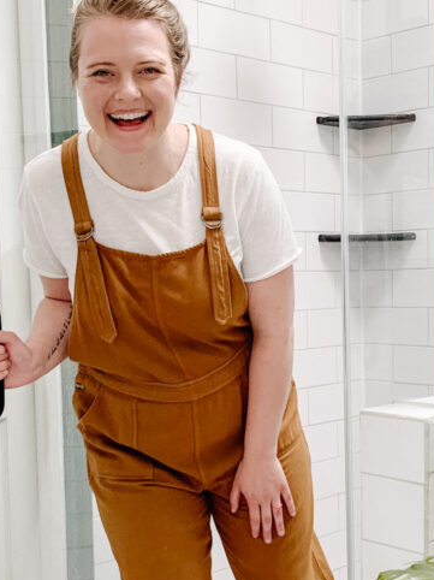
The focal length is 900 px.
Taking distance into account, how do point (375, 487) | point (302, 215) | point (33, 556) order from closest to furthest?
point (375, 487) < point (33, 556) < point (302, 215)

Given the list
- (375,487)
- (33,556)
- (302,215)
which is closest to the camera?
(375,487)

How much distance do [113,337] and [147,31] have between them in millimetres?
493

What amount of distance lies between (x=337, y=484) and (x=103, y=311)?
128 centimetres

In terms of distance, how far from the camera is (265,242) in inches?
61.1

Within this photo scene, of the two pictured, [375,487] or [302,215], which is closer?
[375,487]

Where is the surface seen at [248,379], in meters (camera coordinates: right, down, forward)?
(0.06, 0.16, 1.63)

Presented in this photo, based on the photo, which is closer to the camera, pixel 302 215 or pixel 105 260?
pixel 105 260

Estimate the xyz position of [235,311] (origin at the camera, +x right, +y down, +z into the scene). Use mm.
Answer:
(32, 37, 1540)

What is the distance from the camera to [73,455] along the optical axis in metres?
1.86

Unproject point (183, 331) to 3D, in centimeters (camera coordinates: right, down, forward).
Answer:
(-6, 7, 153)

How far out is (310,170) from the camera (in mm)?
2514

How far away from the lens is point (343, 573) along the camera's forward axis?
8.21 ft

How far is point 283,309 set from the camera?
5.18 feet

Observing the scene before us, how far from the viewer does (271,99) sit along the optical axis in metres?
2.43

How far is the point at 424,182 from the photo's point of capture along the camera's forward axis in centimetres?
141

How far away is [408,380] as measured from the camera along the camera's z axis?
143 centimetres

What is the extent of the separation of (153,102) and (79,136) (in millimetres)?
192

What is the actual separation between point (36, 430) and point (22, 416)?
0.07m

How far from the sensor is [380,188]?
4.68 feet

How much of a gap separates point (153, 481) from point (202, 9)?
1230 mm

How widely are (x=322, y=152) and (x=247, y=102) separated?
30 cm

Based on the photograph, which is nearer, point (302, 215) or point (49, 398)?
point (49, 398)
